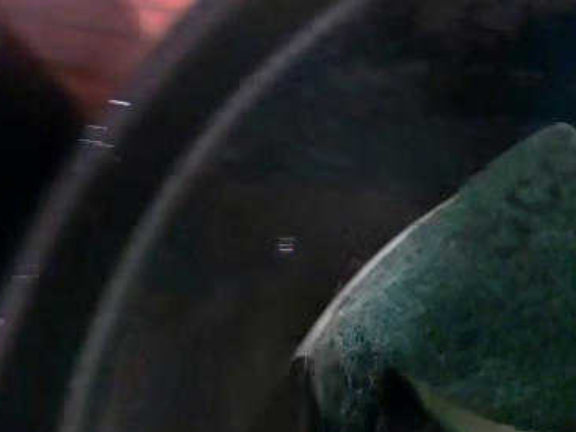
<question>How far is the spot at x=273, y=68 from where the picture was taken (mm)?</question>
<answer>136</answer>
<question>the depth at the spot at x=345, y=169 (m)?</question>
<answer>0.13</answer>
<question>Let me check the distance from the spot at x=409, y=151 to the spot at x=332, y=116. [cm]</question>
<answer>2</answer>
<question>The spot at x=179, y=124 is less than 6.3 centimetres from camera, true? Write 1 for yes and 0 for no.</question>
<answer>0</answer>
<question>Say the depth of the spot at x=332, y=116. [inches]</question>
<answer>5</answer>
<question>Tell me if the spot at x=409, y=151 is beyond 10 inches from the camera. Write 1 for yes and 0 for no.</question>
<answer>0</answer>
